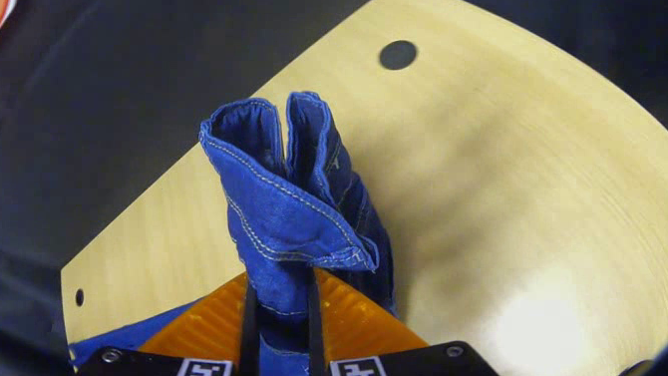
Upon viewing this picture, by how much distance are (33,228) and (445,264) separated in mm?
702

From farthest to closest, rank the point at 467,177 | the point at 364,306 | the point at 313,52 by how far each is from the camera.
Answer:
the point at 313,52
the point at 467,177
the point at 364,306

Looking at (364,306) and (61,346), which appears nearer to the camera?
(364,306)

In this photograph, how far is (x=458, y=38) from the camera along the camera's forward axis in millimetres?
346

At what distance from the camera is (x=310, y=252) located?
137mm

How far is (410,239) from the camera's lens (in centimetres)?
28.8

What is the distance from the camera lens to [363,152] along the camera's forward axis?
35.3 cm

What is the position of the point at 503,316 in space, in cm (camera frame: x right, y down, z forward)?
(14.6, 12.6, 22.0)

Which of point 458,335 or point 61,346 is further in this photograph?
point 61,346

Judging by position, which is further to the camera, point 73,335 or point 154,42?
point 73,335

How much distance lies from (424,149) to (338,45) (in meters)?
0.244

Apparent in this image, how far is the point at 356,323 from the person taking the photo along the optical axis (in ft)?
0.347

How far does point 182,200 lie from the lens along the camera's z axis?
47.3 cm

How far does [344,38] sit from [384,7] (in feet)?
0.303

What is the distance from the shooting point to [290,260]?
0.439 feet

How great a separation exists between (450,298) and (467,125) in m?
0.190

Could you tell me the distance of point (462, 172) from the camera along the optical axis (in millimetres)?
289

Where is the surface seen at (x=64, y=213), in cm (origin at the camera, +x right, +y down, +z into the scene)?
(-49.7, 8.1, 44.2)

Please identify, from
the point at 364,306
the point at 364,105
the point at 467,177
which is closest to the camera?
the point at 364,306

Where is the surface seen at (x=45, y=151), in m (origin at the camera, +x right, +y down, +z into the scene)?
(-0.405, -0.041, 0.312)

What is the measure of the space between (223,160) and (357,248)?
0.237ft

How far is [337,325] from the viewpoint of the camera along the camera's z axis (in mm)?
104

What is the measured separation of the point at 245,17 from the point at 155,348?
1.323ft
